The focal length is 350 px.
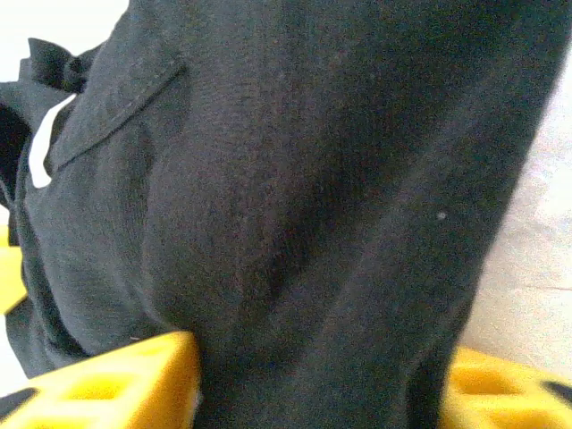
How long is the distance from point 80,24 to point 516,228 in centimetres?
21.1

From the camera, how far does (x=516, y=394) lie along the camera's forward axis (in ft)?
0.20

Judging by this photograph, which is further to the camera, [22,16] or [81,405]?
[22,16]

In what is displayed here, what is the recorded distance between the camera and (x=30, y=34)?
229 mm

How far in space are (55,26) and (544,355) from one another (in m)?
0.26

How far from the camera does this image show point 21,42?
244mm

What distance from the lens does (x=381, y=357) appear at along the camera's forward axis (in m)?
0.06

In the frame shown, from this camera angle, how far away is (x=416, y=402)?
6.4 centimetres

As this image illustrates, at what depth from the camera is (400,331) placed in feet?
0.20

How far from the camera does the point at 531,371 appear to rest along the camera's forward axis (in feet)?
0.22

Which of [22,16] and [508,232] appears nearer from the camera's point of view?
[508,232]

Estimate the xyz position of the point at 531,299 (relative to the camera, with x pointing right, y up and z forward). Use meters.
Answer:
(0.050, -0.017, 0.070)

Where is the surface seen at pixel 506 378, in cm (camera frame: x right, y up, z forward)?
(4.1, -3.0, 6.4)

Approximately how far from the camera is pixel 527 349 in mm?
72

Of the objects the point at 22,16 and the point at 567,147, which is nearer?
the point at 567,147

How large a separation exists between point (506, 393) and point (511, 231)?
1.20 inches

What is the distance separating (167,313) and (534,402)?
79 millimetres

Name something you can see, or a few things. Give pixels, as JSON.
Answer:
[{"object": "t-shirt", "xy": [296, 178]}]
